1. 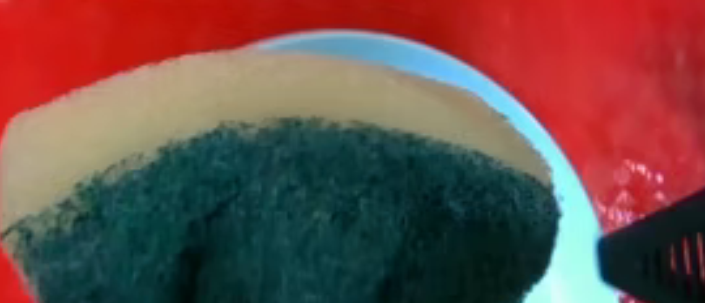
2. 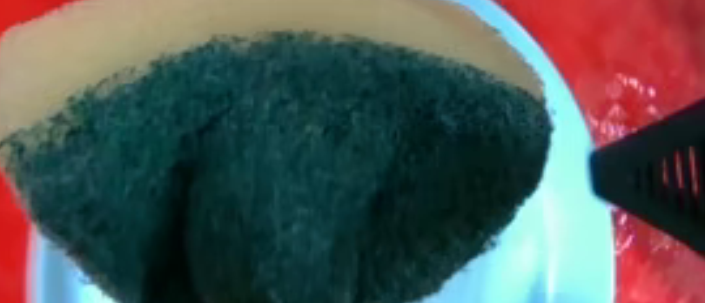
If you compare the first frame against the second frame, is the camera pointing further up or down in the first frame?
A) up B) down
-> A)
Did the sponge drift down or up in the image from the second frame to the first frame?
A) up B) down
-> B)
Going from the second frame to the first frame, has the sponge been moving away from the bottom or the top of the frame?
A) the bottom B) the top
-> B)
